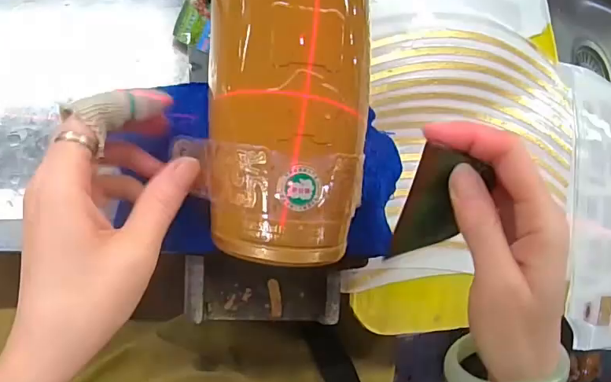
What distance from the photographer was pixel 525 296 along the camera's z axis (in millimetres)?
208

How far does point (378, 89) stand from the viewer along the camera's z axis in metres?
0.35

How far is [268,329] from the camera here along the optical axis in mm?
445

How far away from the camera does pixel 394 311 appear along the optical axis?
357mm

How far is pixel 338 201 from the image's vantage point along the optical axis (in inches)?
9.69

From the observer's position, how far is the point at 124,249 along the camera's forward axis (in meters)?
0.21

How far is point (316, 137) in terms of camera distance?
227 mm
